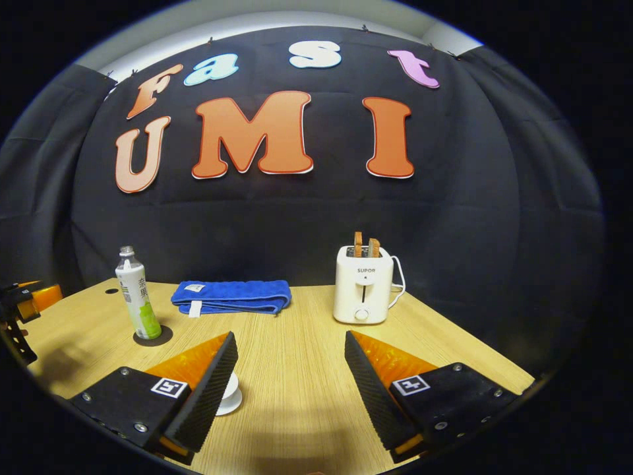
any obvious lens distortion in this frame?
yes, strong fisheye with dark corners

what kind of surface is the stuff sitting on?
It's a light wood-grain tabletop.

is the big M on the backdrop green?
No, the big M is orange.

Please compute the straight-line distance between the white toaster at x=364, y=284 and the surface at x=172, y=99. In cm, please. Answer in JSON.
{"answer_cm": 92.4}

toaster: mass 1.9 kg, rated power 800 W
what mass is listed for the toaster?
1.9 kg

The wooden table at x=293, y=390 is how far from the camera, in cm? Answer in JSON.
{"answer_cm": 21.9}

